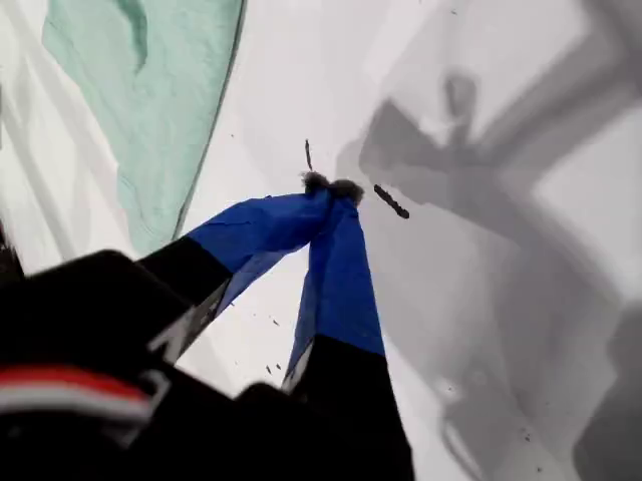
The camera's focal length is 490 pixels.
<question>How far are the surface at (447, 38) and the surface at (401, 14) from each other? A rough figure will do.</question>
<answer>2 cm</answer>
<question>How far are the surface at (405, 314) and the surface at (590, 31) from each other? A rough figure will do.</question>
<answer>11 cm</answer>
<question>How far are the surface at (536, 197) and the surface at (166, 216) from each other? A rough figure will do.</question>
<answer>24 cm</answer>
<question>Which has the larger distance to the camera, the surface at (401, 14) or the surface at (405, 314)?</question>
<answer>the surface at (405, 314)</answer>
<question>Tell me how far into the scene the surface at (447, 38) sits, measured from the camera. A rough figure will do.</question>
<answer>16 cm</answer>
